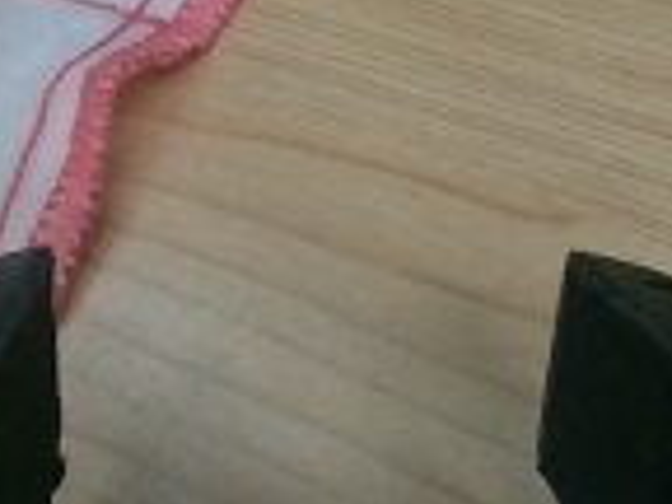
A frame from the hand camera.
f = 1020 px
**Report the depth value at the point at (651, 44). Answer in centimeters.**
16.2 centimetres

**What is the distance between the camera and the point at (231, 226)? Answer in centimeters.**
13.8 centimetres

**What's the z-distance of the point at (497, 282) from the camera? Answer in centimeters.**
13.6 centimetres

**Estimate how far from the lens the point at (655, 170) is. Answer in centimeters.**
14.8 centimetres

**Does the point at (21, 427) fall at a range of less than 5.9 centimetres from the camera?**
no

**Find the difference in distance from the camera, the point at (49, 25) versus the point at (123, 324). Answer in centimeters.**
2.6 centimetres

